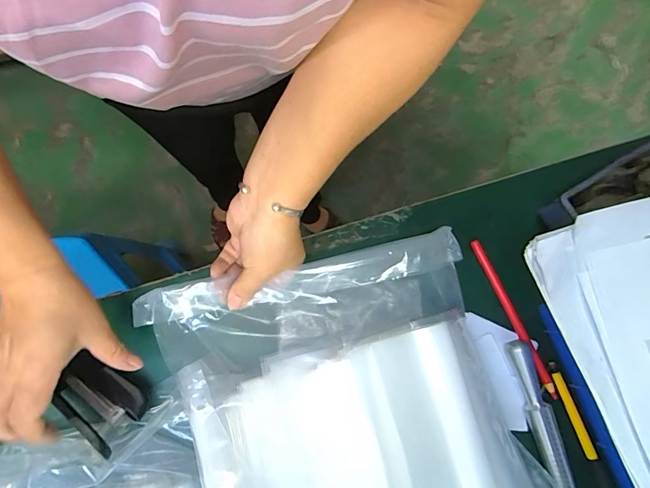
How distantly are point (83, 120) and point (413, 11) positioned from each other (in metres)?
1.26

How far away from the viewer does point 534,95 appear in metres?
1.28

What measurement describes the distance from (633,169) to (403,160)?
92.2 centimetres

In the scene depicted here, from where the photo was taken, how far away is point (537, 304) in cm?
39.9

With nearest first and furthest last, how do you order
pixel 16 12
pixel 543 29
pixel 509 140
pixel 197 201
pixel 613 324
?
pixel 16 12, pixel 613 324, pixel 197 201, pixel 509 140, pixel 543 29

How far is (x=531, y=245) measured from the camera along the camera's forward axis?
325 millimetres

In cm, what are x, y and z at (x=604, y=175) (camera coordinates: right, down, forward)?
(25.7, -6.3, 37.2)

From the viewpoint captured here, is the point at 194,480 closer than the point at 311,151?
No

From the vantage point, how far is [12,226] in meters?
0.27

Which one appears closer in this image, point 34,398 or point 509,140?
point 34,398

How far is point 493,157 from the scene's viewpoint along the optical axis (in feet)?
4.01

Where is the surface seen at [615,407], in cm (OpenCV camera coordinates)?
(21.6, 12.2, 30.1)

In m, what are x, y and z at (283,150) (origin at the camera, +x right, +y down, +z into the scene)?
(-0.032, -0.071, 0.295)

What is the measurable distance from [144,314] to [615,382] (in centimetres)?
38.0

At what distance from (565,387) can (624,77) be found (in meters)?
1.36

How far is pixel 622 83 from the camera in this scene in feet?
4.26

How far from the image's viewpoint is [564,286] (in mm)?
315

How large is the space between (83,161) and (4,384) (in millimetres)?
1103

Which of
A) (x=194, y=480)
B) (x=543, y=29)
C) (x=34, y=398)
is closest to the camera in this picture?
(x=34, y=398)

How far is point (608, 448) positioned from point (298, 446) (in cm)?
28.2

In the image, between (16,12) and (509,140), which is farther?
(509,140)

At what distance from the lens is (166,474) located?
0.35 meters

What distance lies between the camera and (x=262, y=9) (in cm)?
19.6
